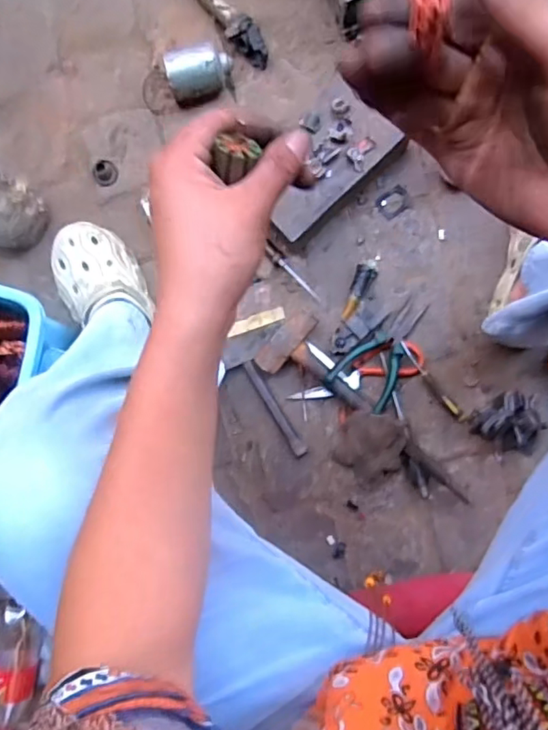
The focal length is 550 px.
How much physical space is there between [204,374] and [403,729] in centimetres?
24.1

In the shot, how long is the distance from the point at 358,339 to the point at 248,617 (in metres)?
0.464

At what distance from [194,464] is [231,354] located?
0.481m

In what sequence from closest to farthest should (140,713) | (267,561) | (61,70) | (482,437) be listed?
(140,713)
(267,561)
(482,437)
(61,70)

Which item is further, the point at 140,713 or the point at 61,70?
the point at 61,70

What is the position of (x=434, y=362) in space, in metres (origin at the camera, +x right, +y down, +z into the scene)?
(0.239, -0.001, 0.790)

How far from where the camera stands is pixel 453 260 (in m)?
0.771

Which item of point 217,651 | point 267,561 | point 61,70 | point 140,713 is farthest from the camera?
point 61,70

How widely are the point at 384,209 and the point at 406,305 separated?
0.458 ft

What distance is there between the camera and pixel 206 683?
0.356m

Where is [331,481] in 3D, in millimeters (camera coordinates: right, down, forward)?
(86, 173, 782)

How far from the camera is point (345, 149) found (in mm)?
742

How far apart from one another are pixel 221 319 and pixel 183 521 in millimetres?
116

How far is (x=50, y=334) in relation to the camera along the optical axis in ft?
2.341

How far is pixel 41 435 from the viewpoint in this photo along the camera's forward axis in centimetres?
36.1

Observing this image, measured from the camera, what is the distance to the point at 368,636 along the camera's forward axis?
0.450 m

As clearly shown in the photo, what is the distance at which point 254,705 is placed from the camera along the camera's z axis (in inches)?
14.64

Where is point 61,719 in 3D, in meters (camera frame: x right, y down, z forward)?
(-0.106, 0.180, 0.274)

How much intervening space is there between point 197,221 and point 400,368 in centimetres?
53.7

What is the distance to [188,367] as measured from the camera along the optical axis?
29.8 centimetres

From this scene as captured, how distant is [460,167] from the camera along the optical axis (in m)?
0.280

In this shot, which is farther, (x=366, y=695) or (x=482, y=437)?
(x=482, y=437)

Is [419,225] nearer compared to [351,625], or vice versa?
[351,625]
